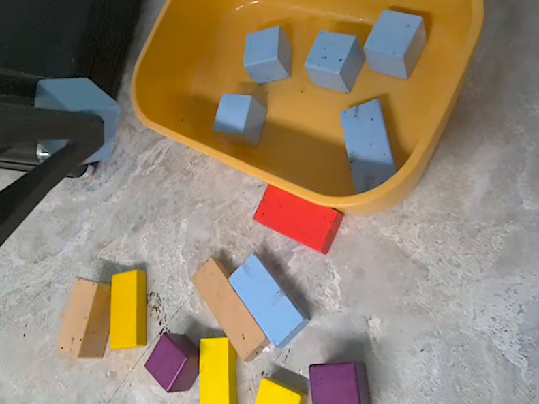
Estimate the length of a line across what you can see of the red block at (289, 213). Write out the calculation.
Actual span ≈ 6.1 cm
Edge pixels: (261, 201), (335, 234)
Span in pixels = √((335 − 261)² + (234 − 201)²) = 81 px
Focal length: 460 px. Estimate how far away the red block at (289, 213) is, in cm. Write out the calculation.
Distance from the camera = focal length × actual span ÷ span in pixels = 460 × 6.1 ÷ 81 = 34.6 cm
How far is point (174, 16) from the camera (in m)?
0.402
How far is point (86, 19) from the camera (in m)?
0.452
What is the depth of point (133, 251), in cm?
42.3
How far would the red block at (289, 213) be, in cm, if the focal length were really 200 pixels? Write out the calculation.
Distance from the camera = focal length × actual span ÷ span in pixels = 200 × 6.1 ÷ 81 = 15.1 cm
